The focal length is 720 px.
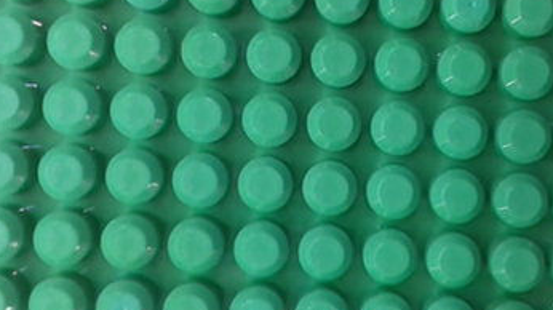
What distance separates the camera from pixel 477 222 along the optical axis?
0.358 m

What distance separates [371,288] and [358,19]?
5.31 inches

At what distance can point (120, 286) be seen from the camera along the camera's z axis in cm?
35.8

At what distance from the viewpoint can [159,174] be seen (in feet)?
1.176

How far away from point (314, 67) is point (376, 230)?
0.087 metres

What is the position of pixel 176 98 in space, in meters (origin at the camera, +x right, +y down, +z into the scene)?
(-0.050, -0.028, 0.363)

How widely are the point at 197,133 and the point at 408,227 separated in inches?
4.51

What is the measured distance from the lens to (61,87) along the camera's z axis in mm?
354

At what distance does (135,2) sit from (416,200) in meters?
0.168

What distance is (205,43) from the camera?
353mm

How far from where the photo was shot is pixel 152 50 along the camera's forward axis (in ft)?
1.161

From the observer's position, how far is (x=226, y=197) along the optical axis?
1.191 feet

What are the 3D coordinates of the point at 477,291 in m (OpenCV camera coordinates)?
(0.101, 0.069, 0.359)

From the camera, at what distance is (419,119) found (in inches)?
13.81

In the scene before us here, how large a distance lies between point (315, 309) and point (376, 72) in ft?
0.391

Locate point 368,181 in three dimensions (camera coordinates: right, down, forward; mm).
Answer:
(46, 13, 356)

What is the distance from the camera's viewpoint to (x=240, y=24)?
0.362m

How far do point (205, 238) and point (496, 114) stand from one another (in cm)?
15.8
